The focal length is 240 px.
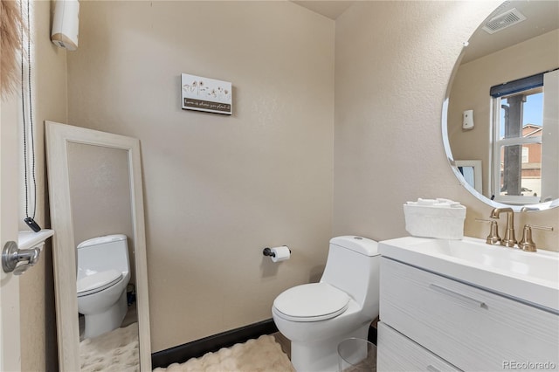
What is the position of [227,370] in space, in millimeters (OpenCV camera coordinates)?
(-313, 1112, 1468)

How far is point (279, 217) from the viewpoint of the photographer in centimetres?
186

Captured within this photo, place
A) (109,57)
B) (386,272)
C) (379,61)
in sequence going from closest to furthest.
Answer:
(386,272) < (109,57) < (379,61)

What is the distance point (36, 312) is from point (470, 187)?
1.98 meters

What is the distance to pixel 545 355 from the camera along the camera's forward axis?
624 millimetres

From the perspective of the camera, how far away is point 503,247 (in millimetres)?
1025

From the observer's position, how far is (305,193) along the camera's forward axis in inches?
77.2

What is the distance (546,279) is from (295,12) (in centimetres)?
213

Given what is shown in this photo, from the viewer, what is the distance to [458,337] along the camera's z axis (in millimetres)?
800

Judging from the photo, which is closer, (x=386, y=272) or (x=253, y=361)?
(x=386, y=272)

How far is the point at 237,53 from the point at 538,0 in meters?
1.54

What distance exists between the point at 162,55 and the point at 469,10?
5.44 ft

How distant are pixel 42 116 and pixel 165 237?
82cm

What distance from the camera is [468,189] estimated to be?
3.96 feet

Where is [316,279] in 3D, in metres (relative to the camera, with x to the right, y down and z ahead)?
(0.31, 0.78, 2.03)

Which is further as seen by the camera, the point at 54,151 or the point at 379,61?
the point at 379,61

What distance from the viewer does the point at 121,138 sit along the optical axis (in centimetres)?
132

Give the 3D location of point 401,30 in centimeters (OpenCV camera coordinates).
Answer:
(76, -97, 152)

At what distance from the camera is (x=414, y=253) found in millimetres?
930

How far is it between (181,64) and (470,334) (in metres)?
1.88

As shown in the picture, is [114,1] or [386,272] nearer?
[386,272]

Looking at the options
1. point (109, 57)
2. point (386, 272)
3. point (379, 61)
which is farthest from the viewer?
point (379, 61)

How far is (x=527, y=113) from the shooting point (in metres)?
1.05
